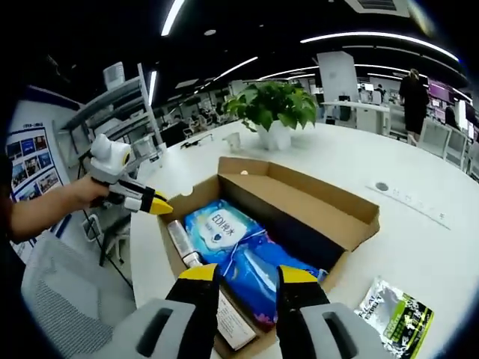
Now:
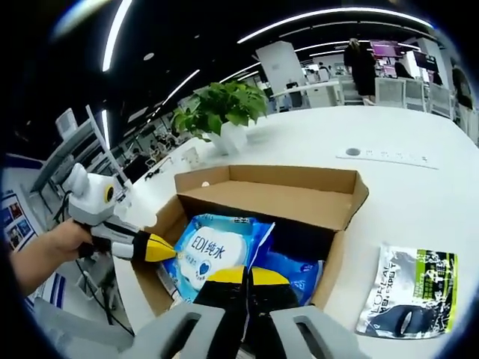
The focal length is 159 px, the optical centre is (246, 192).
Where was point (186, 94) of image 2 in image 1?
[239, 77]
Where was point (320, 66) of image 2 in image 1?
[376, 88]
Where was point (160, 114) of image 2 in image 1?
[208, 89]
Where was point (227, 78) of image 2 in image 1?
[283, 72]
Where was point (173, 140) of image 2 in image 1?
[215, 116]
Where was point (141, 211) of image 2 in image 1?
[171, 175]
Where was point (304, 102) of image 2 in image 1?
[351, 117]
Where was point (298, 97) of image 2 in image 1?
[347, 111]
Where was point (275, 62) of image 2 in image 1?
[333, 70]
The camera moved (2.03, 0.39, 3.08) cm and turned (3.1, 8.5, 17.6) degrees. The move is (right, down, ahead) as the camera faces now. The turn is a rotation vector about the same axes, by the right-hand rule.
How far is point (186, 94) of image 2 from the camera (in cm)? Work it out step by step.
Match in image 1: (239, 77)
Lens distortion: too large to triangulate
Estimated depth ≈ 503.4 cm
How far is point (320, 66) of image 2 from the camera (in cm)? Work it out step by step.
Match in image 1: (376, 88)
Lens distortion: too large to triangulate
Estimated depth ≈ 392.3 cm
